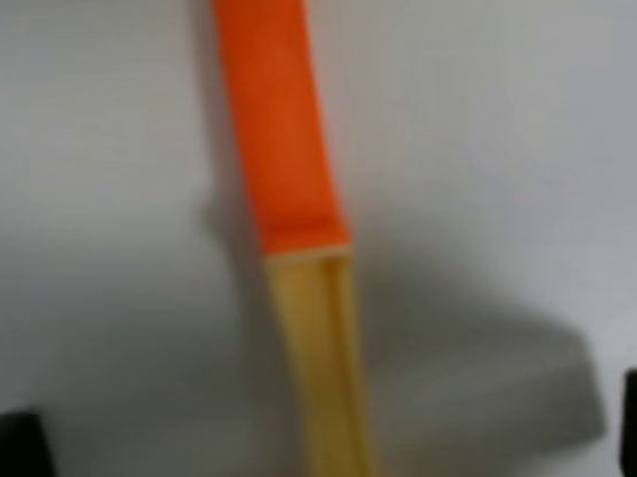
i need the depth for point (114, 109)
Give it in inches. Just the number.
4.4
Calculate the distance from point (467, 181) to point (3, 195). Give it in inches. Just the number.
3.0
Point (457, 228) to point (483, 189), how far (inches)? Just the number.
0.3
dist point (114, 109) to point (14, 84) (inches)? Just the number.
0.6
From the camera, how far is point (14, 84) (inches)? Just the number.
4.4
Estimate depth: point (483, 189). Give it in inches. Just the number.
4.6
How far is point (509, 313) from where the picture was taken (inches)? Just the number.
4.7
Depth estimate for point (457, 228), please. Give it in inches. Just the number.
4.6
